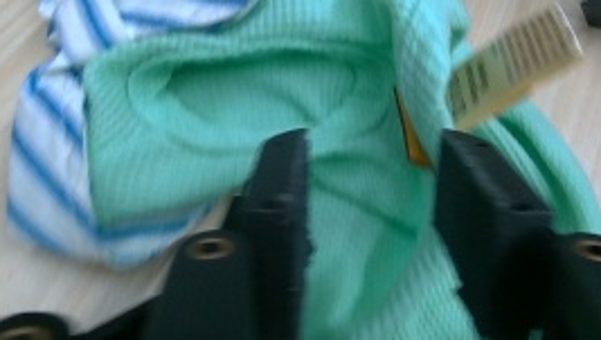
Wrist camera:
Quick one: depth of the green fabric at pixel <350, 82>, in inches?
6.5 inches
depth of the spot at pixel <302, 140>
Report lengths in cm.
9.9 centimetres
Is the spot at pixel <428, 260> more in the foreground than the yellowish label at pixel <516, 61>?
No
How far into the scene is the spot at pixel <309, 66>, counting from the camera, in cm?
16.5 centimetres
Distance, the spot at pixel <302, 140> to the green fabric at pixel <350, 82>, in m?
0.072 metres
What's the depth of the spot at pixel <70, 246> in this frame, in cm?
14.1 centimetres
